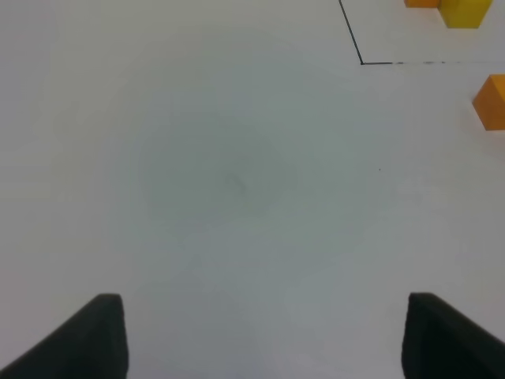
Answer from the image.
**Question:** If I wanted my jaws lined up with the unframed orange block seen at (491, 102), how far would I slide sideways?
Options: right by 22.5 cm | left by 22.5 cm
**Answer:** right by 22.5 cm

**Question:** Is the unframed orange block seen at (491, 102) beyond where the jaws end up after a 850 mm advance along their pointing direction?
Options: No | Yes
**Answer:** No

